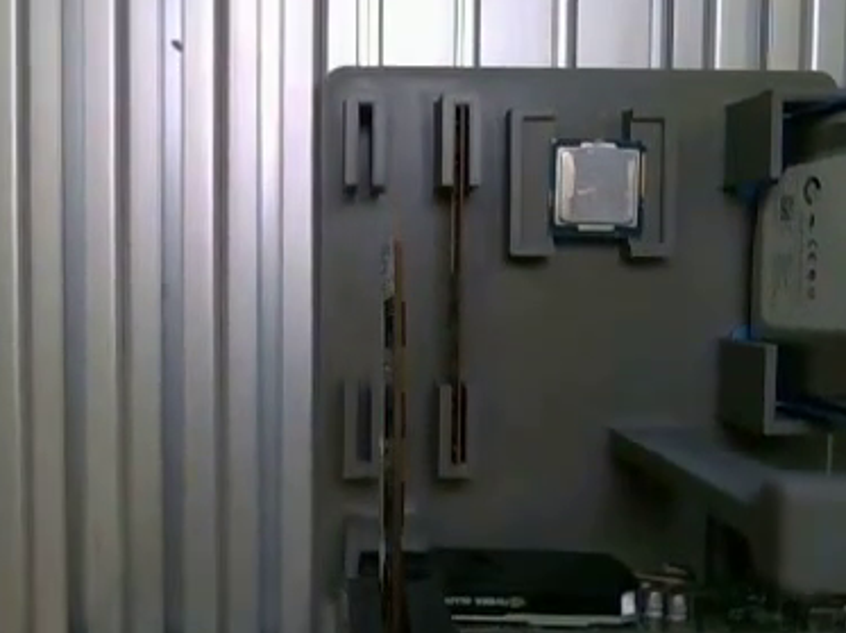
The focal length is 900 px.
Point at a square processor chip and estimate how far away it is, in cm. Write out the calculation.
Location: (593, 173)
Opposite edges: (596, 141), (596, 234)
Apparent size = 234 - 141 = 93 px
Real size ~ 3.5 cm
Depth = focal length * real size / apparent size = 900 * 3.5 / 93 = 33.9 cm
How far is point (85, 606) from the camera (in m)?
0.368
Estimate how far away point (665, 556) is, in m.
0.363
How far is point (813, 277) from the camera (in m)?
0.310
